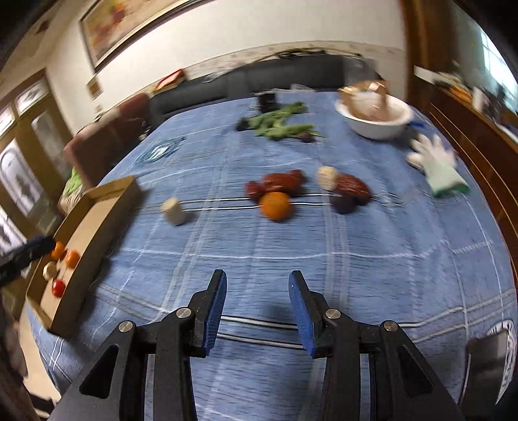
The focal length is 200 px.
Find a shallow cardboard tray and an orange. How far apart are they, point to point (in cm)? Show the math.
Shallow cardboard tray: pixel (89, 228), depth ≈ 29.9 cm
Orange: pixel (275, 205), depth ≈ 20.7 cm
Difference across the image ≈ 36.0 cm
Depth difference = 29.9 - 20.7 = 9.2 cm
Distance = √(difference across the image² + depth difference²) = √(36.0² + 9.2²) = 37.2 cm
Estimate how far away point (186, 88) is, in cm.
121.8
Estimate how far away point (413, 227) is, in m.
0.17
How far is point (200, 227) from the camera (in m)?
0.24
